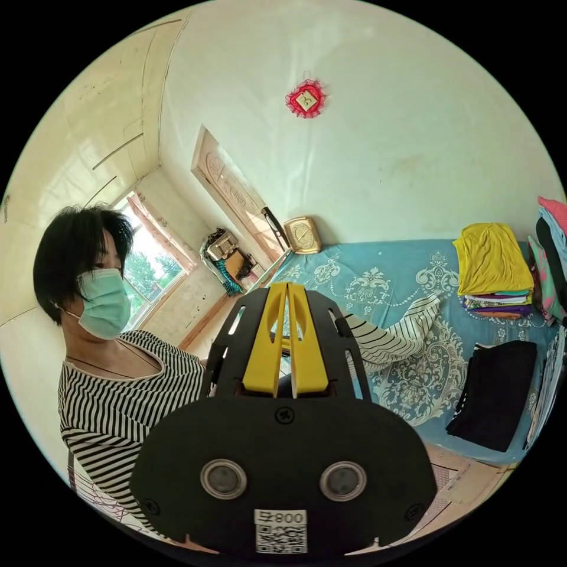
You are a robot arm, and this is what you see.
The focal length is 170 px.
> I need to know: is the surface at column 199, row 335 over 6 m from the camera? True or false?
False.
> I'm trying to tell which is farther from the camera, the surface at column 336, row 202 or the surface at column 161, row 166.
surface at column 161, row 166
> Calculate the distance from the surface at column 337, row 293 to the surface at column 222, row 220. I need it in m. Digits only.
3.05
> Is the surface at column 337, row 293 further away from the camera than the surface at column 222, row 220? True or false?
False.
